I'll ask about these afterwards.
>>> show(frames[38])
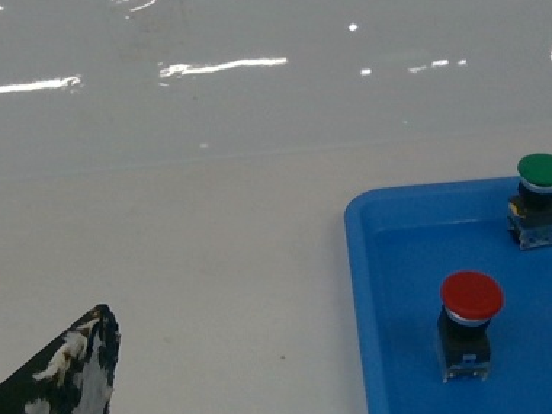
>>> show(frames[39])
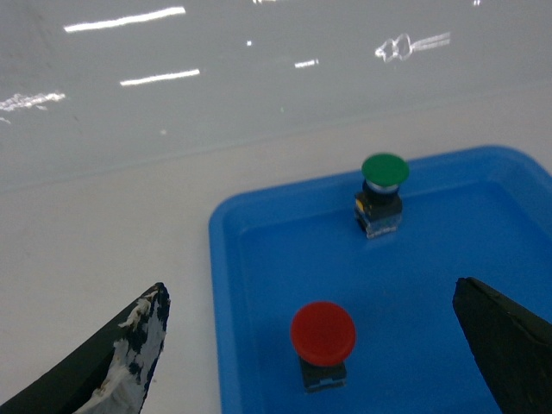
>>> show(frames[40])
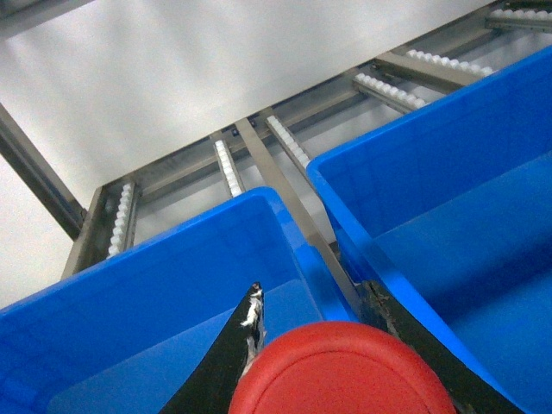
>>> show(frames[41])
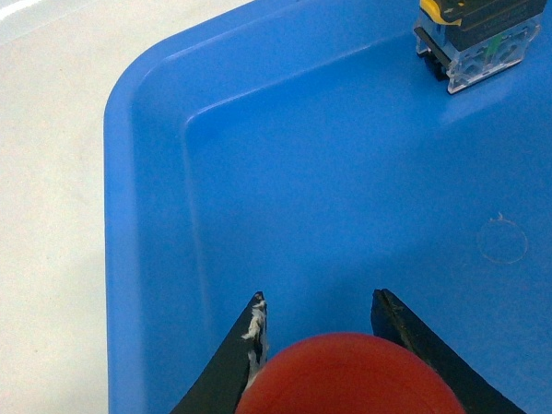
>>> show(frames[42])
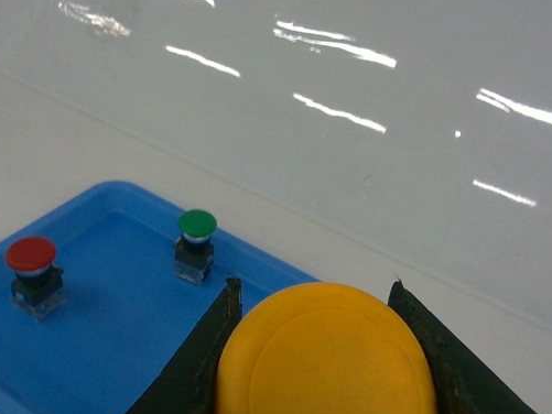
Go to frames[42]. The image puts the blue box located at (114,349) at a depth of 0.393 m.
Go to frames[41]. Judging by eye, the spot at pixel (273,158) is 0.168 m from the camera.
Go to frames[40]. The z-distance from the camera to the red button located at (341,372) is 0.062 m.
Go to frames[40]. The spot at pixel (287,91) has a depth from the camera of 1.017 m.
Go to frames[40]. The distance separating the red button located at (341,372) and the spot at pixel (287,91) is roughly 1.032 m.
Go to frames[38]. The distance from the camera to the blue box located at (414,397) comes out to 0.389 m.
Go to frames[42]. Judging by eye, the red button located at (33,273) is 0.365 m from the camera.
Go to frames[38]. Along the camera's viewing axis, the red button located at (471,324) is 0.353 m out.
